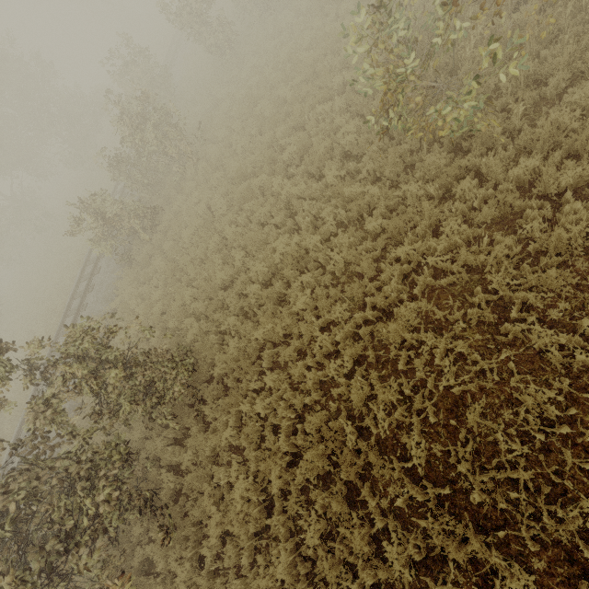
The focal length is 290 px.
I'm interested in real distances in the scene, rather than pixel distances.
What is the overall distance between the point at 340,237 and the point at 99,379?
6.04 metres

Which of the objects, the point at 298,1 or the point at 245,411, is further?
the point at 298,1

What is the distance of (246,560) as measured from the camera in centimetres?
581

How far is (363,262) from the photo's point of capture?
21.2 ft

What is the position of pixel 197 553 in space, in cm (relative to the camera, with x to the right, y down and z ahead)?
(-219, 583, 663)

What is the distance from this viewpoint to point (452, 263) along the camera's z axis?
5910mm

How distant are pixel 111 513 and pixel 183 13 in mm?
20298

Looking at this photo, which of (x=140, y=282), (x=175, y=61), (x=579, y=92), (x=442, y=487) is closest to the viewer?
(x=442, y=487)

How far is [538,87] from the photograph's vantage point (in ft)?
20.6

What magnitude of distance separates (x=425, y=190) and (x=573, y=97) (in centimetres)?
276

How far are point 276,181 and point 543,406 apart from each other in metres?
8.39

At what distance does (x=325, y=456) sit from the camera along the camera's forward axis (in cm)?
584

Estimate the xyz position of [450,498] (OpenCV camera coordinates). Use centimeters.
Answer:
(242, 317, 457)

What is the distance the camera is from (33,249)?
96.8 ft

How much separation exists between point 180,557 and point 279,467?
11.9ft

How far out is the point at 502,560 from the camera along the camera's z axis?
4016mm

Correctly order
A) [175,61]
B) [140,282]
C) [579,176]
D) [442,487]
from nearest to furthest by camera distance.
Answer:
1. [442,487]
2. [579,176]
3. [140,282]
4. [175,61]

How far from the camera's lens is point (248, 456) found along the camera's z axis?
676cm

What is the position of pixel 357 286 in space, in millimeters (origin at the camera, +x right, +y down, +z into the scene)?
(1381, -171, 6453)

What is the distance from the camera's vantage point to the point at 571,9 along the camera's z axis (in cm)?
591

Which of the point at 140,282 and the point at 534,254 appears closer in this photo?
the point at 534,254

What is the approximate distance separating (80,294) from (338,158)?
14781 mm

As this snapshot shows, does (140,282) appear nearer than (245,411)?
No
